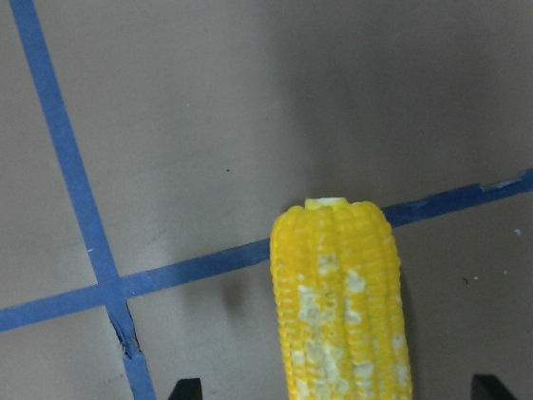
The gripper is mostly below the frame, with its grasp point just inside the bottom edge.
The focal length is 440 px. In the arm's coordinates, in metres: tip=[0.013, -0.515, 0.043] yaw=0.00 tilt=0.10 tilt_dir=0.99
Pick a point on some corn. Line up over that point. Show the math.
Corn: pixel (338, 322)
Spot straight below the gripper: (333, 387)
Gap right in the image ≈ 0.002 m
Gap up in the image ≈ 0.025 m
Image right, in the arm's axes = (cos(yaw), sin(yaw)) = (cos(0.00), sin(0.00)) = (1.000, 0.000)
Image up, in the arm's axes = (-sin(yaw), cos(yaw)) = (0.000, 1.000)
Move = gap right * image right + gap up * image up = 0.002 * (1.000, 0.000) + 0.025 * (0.000, 1.000) = (0.002, 0.025) m
Goal = tip + move = (0.013, -0.515) + (0.002, 0.025) = (0.015, -0.490) m
Distance to move = sqrt(0.002^2 + 0.025^2) = 0.025 m
Already lined up (within 0.02 m)? 0.025 >= 0.02, so no
